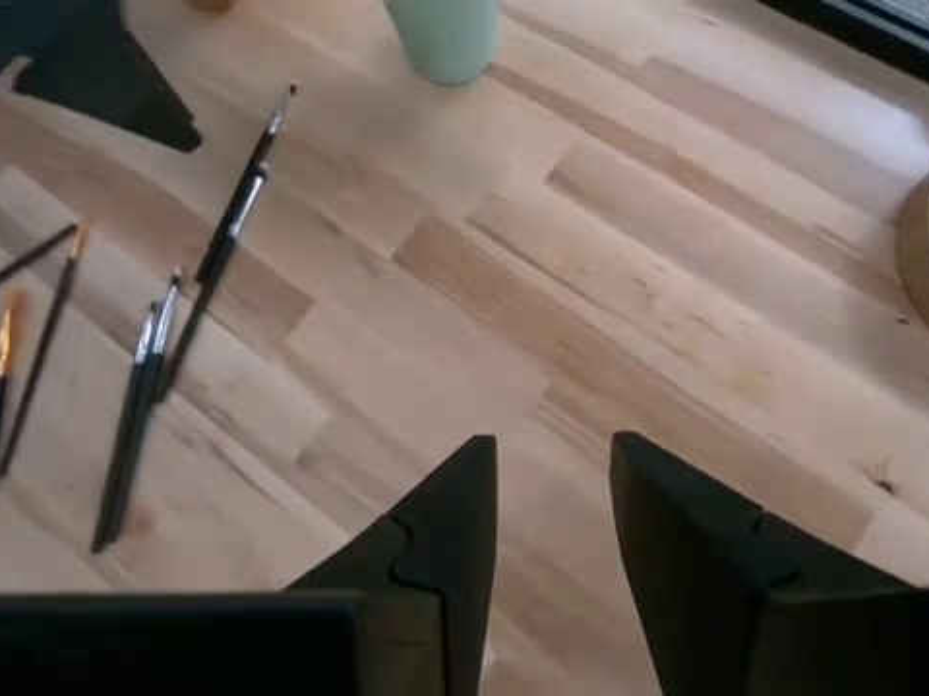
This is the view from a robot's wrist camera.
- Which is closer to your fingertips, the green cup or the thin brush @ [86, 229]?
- the green cup
